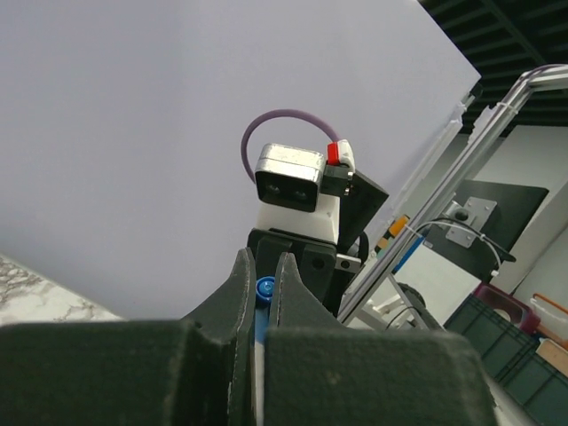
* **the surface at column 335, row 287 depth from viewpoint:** 0.248 m
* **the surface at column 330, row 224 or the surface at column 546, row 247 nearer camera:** the surface at column 330, row 224
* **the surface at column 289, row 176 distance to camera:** 0.211 m
